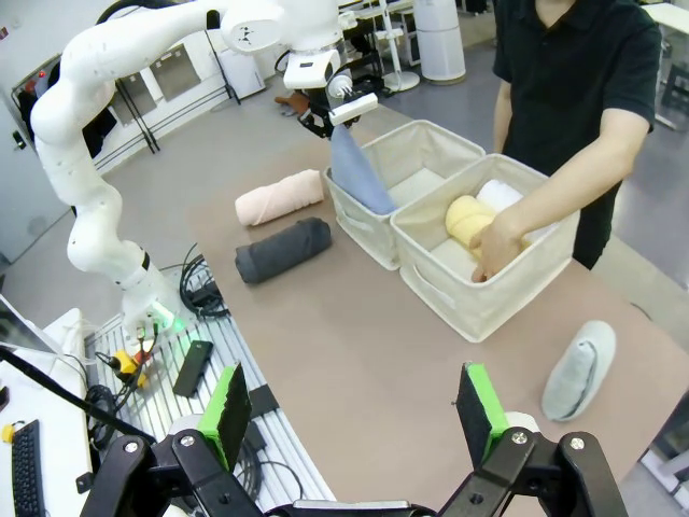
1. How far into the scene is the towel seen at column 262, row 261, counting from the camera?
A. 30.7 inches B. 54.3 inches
A. 30.7 inches
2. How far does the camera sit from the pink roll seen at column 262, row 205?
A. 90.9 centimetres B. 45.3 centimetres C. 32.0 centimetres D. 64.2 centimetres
A. 90.9 centimetres
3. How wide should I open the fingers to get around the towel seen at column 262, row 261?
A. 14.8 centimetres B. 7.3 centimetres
B. 7.3 centimetres
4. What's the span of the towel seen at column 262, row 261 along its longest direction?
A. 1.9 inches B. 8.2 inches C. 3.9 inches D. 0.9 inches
B. 8.2 inches
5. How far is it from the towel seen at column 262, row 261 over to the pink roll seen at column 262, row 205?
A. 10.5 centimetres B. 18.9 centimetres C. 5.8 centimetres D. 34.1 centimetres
B. 18.9 centimetres
